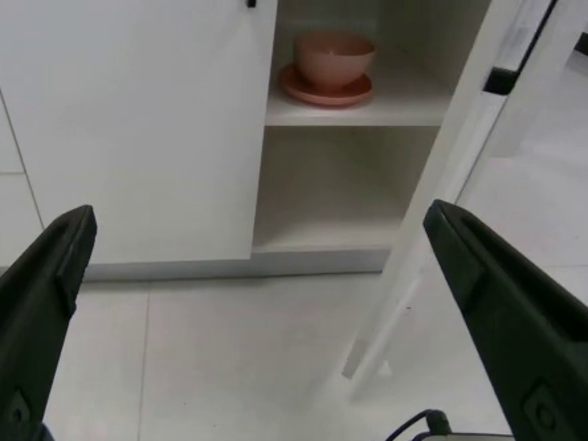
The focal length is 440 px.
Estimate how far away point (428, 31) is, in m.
0.87
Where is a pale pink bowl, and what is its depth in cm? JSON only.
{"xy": [321, 60], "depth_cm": 72.1}
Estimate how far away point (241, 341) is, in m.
0.85
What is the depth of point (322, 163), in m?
1.07
